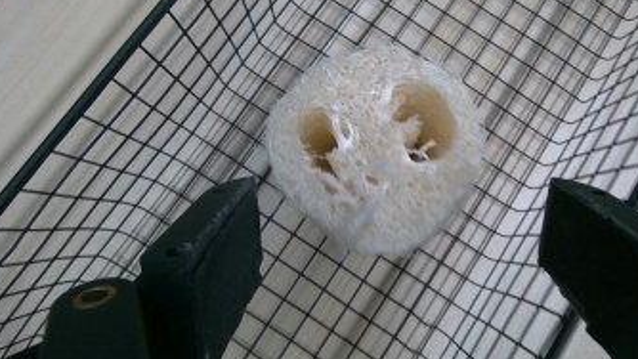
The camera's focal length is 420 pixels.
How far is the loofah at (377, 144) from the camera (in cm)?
12.0
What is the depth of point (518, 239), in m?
0.20
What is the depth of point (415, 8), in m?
0.21
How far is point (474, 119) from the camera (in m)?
0.12
